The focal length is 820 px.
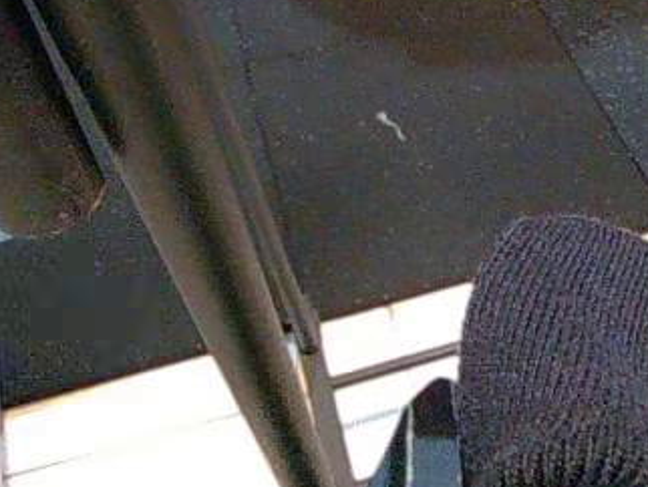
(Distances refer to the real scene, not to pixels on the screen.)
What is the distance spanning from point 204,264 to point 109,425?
2.742 ft

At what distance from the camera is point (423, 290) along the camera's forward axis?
98.8cm

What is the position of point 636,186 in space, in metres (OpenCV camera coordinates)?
(0.411, -0.076, 1.038)

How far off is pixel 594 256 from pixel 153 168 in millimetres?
80

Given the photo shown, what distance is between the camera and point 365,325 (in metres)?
0.973

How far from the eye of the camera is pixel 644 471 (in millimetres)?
71

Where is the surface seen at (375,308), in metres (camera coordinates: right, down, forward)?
(0.062, 0.079, 0.985)

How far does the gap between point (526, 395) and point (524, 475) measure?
1.1 cm

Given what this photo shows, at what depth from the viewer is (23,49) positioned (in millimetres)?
129

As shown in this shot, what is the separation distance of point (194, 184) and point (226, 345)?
0.057m

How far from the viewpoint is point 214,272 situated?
173mm

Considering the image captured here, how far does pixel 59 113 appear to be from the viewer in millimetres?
140

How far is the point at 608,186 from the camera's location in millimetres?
1044

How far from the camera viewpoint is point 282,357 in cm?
21.4

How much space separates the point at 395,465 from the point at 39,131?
87mm

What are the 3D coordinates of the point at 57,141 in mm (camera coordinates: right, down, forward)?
(-44, -17, 142)

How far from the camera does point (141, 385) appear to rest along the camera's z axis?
97.8 cm

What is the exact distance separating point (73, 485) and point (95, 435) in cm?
5.8
